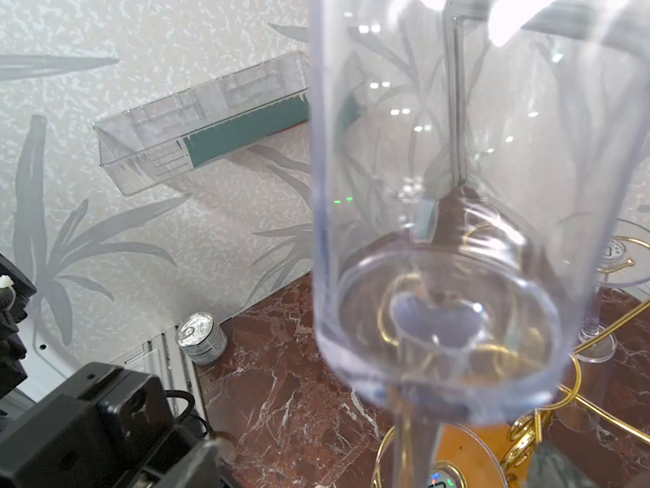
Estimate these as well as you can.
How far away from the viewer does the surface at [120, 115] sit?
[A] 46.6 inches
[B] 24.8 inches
B
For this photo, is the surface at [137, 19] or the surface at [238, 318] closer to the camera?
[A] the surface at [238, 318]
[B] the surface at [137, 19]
B
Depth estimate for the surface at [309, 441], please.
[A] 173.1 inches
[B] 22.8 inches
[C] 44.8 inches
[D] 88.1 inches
B
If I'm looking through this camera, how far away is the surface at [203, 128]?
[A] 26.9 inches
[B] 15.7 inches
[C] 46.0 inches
A
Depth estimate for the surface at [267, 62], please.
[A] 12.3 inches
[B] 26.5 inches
B
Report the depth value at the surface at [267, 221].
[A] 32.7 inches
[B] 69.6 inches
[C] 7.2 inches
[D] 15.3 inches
A
